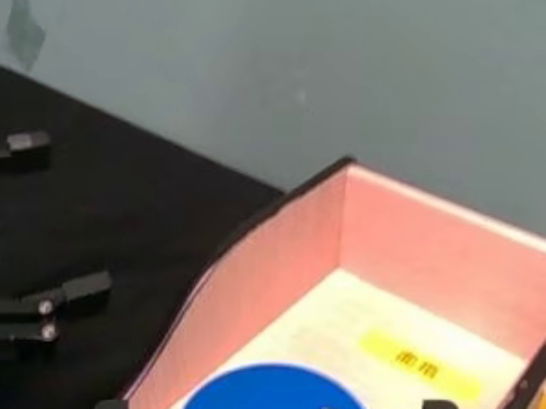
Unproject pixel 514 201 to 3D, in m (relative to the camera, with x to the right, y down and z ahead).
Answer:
(0.144, -0.002, 0.435)

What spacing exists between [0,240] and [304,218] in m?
0.277

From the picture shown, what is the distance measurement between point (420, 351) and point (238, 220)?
0.789ft

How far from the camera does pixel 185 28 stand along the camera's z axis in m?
0.546

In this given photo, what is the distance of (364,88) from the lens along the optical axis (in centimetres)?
46.8

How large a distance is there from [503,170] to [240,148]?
0.213m

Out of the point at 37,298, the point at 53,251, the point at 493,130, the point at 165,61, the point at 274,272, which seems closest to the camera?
the point at 37,298

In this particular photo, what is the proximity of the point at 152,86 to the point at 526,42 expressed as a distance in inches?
12.65

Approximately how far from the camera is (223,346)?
277 mm

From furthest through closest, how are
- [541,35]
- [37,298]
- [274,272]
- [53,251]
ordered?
[53,251] → [541,35] → [274,272] → [37,298]

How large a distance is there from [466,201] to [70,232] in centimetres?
26.5

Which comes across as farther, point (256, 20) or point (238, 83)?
point (238, 83)

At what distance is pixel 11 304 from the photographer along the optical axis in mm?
255

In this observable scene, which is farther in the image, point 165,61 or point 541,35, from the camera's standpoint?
point 165,61

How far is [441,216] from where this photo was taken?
0.929 feet

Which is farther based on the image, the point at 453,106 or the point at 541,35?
the point at 453,106

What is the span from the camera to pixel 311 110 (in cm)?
50.4

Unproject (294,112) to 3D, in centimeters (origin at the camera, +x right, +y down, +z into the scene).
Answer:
(1.5, -6.6, 51.4)

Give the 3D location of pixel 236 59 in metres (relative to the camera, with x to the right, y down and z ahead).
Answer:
(-0.027, -0.107, 0.527)

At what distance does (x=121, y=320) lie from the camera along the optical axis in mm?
422

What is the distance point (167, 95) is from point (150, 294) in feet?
0.698

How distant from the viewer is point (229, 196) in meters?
0.536

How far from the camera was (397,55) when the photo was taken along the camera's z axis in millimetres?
441
